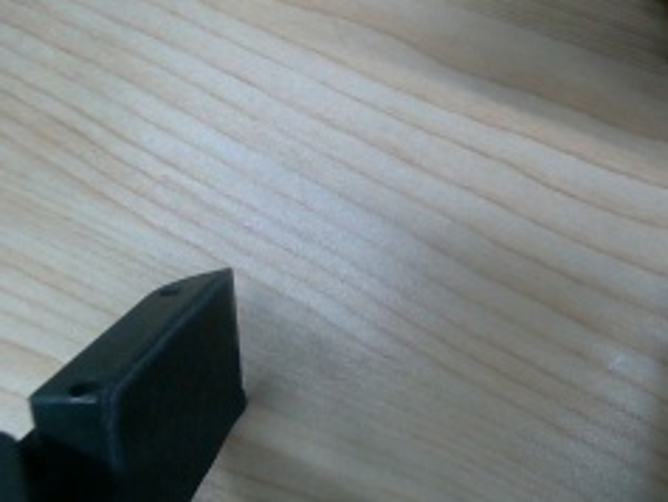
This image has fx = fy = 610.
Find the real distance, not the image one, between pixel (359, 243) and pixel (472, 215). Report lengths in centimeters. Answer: 2.3 cm
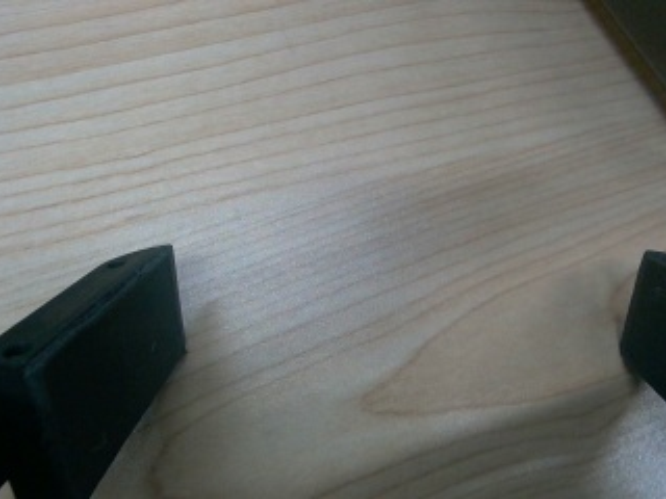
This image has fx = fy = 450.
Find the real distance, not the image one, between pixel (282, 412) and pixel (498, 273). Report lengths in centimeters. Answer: 5.8 cm
